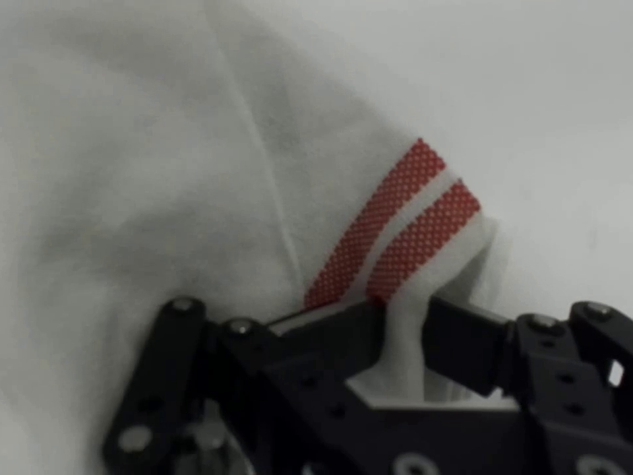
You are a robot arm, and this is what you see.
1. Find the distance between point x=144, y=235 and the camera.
132 mm
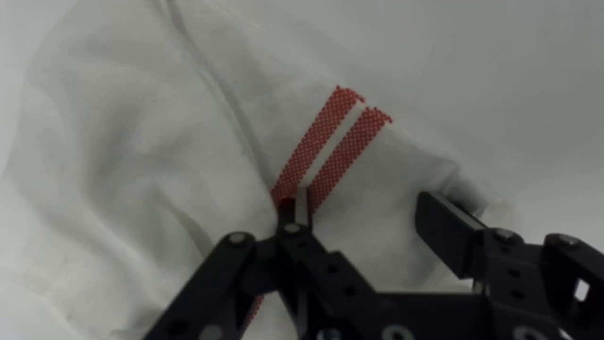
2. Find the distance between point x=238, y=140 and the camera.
155 mm
